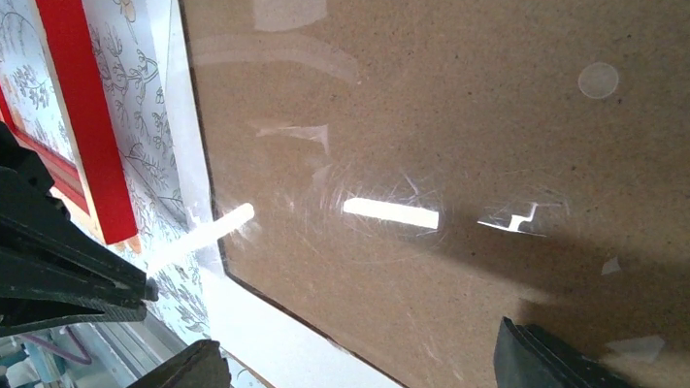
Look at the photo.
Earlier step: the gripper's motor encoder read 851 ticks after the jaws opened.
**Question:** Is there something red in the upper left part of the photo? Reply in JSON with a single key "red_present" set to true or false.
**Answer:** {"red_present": true}

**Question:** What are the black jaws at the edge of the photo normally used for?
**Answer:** Gripping and picking up objects

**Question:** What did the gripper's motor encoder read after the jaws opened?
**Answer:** The encoder read 851 ticks.

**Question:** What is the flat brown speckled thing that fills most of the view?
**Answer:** It looks like a brown board with a scratched, shiny clear covering.

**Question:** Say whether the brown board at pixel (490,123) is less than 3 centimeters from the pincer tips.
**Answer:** no

